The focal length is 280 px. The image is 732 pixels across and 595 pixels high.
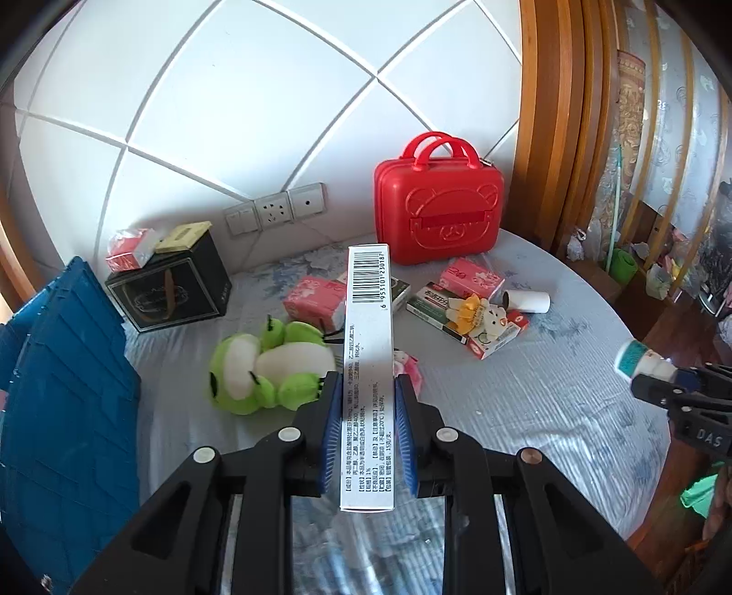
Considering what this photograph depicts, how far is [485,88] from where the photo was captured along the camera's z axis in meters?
0.561

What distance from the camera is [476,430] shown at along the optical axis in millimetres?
380

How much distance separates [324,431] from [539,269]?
73.8cm

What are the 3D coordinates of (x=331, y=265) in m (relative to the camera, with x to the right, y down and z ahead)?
(-0.085, -0.112, 0.691)

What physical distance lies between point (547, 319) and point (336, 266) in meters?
0.513

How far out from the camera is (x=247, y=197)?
23.46 inches

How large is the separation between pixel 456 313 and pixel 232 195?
1.847 feet

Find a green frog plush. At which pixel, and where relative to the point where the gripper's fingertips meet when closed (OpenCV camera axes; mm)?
[270, 362], offset (-138, 41, 257)

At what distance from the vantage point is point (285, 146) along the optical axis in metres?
0.547

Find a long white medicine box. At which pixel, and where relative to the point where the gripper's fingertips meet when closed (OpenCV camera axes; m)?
(368,357), offset (0.002, -0.014, -0.008)

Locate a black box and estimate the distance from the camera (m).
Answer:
[169, 289], 0.495 m

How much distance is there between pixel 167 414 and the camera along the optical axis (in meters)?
0.408

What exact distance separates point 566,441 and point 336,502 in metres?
0.373

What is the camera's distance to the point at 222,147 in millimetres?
490

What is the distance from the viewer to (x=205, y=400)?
0.433 m

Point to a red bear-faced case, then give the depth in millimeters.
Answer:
(439,211), 553 millimeters

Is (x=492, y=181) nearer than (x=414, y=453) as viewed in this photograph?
No

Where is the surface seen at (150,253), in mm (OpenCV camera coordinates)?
(-457, -121, 460)

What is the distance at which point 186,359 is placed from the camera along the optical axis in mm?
501

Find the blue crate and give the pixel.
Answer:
(64,389)

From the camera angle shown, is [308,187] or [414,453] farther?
[308,187]
